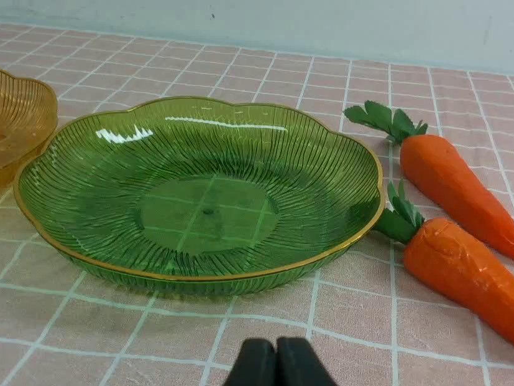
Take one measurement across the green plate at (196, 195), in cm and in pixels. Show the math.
Physical size ≈ 23.6 cm
Opposite edges: (13, 186), (383, 205)
Size in the image = √((383 - 13)² + (205 - 186)²) = 370 px
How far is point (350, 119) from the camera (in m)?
0.563
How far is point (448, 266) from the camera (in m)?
0.338
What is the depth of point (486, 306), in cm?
32.5
